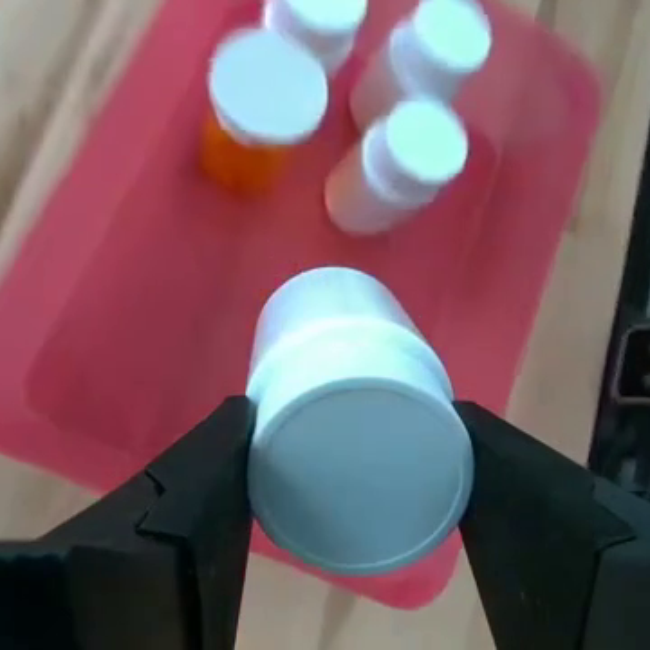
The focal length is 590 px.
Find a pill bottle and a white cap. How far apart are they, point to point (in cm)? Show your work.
Pill bottle: pixel (264, 78), depth ≈ 22.7 cm
White cap: pixel (414, 152), depth ≈ 23.5 cm
Difference across the image ≈ 6.5 cm
Depth difference = 23.5 − 22.7 = 0.8 cm
Total distance = √(difference across the image² + depth difference²) = √(6.5² + 0.8²) = 6.5 cm
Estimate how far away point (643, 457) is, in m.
0.31
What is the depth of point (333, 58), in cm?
24.7
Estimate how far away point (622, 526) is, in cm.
6.3
